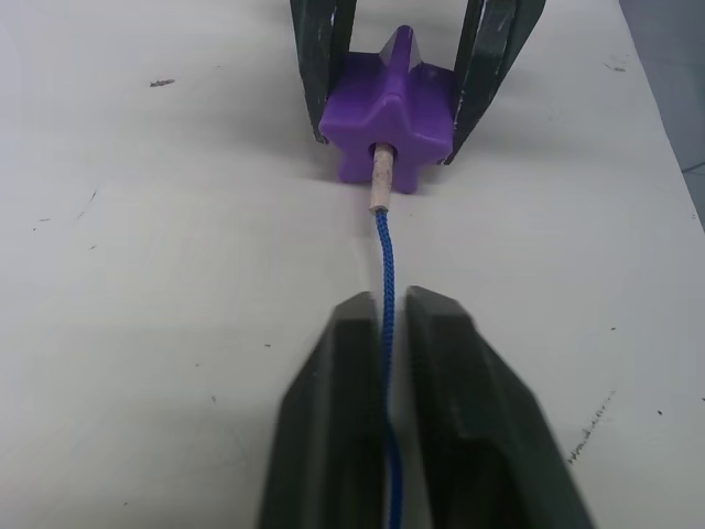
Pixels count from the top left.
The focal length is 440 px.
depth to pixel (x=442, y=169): 13.0 cm
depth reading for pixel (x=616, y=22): 17.7 cm
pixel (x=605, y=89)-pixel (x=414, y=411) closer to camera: pixel (x=414, y=411)
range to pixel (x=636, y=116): 14.8 cm
